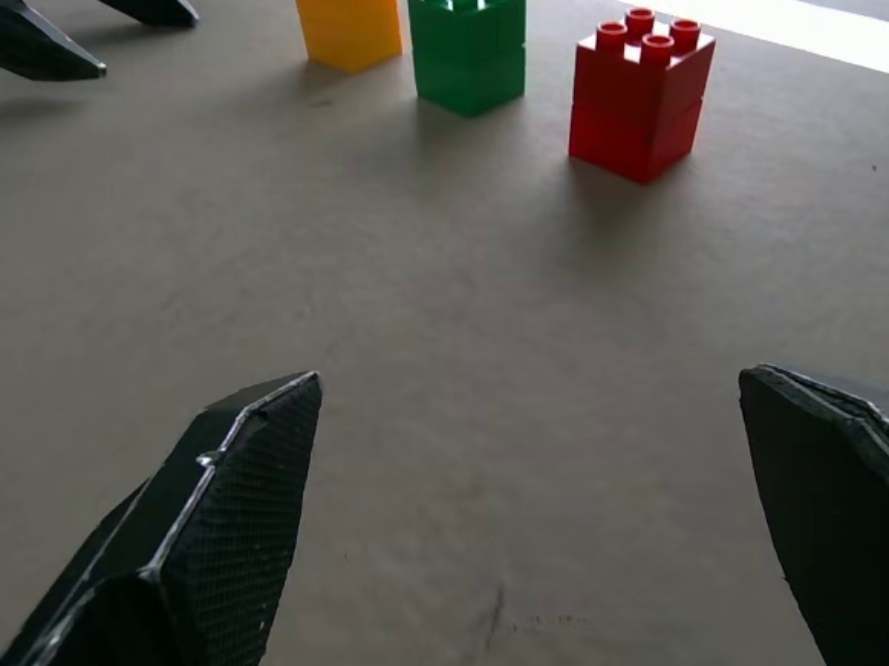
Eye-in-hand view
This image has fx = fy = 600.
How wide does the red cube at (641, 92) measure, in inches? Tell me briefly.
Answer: The span of the red cube at (641, 92) from edge to edge is 1.8 in.
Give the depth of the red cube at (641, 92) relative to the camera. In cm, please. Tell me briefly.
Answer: Looking through the camera, the red cube at (641, 92) is about 18.9 cm away.
